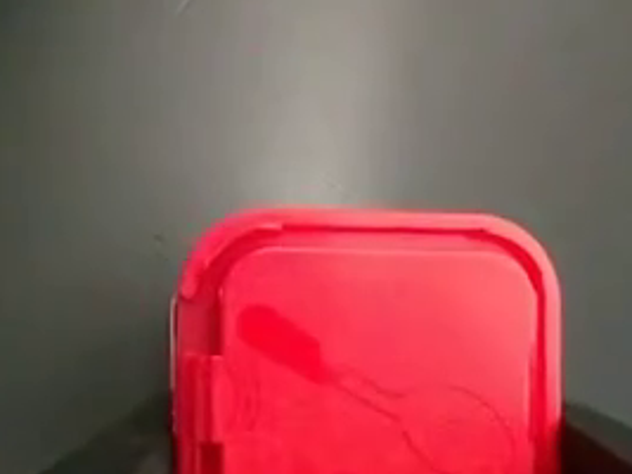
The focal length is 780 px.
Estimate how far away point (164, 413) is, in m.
0.099
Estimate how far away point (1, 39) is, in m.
0.153
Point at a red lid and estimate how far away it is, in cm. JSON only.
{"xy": [368, 347], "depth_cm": 9.1}
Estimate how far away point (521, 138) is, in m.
0.168
